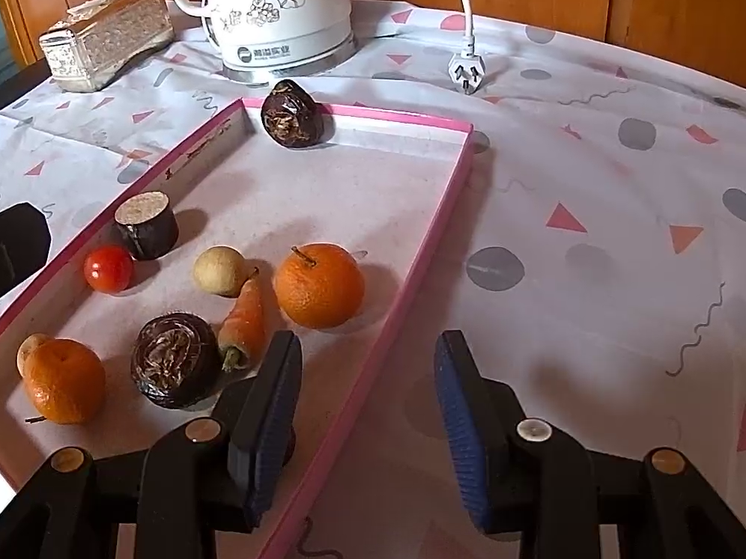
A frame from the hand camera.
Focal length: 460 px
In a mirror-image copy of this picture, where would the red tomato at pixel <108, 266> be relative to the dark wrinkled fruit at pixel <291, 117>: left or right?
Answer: right
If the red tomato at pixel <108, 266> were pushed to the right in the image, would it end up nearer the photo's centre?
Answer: yes
